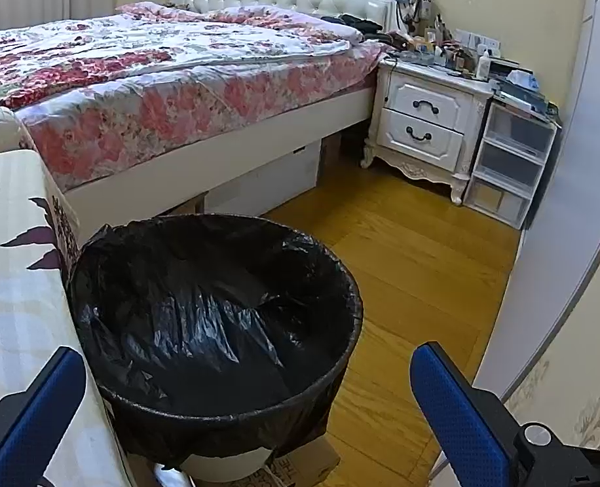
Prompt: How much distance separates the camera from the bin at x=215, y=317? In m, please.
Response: 0.437 m

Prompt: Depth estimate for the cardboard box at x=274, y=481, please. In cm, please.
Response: 44.9 cm

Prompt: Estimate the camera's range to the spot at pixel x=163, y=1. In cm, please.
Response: 267.9 cm

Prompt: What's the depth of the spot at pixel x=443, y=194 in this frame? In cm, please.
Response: 186.0 cm

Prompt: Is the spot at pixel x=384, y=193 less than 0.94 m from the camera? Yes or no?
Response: no

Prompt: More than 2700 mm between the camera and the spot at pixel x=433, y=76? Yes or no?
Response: no

